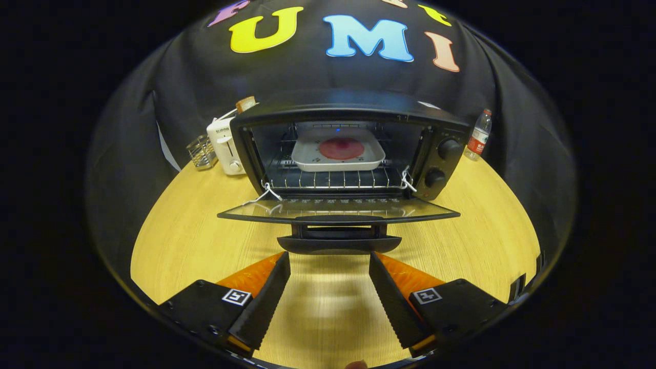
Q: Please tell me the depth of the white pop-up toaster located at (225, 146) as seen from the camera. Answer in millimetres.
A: 257 mm
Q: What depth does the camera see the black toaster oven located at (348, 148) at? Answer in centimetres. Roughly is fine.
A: 30 cm
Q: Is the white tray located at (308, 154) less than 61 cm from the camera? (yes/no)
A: Yes
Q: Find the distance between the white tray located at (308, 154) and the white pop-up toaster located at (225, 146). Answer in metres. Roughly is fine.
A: 0.16 m
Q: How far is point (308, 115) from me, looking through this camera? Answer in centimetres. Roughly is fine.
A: 15 cm
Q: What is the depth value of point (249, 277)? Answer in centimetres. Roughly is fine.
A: 9 cm
